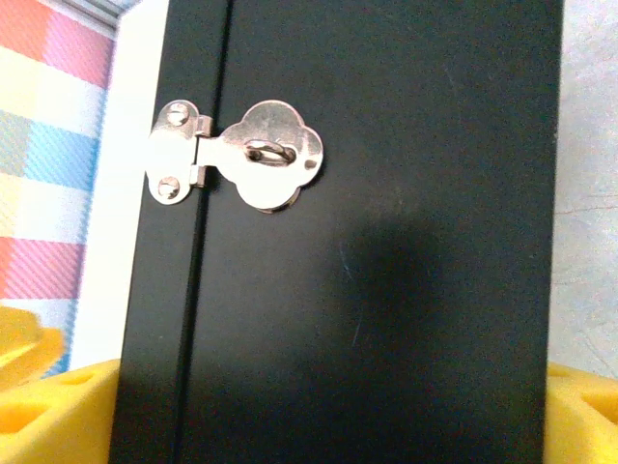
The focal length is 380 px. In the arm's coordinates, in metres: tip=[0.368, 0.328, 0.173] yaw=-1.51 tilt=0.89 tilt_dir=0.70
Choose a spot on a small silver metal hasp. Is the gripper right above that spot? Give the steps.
Small silver metal hasp: pixel (268, 154)
Going straight down, the gripper lands at: (310, 376)
Error right in the picture ≈ 0.010 m, ignoring height (the point only appears left of the landing spot because of the viewpoint)
Error up in the picture ≈ 0.046 m
Picture right, in the arm's axes = (cos(yaw), sin(yaw)) = (cos(-1.51), sin(-1.51)) = (0.061, -0.998)
Picture up, in the arm's axes = (-sin(yaw), cos(yaw)) = (0.998, 0.061)
Move = error right * picture right + error up * picture up = 0.010 * (0.061, -0.998) + 0.046 * (0.998, 0.061) = (0.047, -0.007) m
Target = tip + move = (0.368, 0.328) + (0.047, -0.007) = (0.415, 0.321) m
Distance to move = sqrt(0.047^2 + (-0.007)^2) = 0.048 m
Lined up (within 0.02 m)? 0.048 >= 0.02, so no
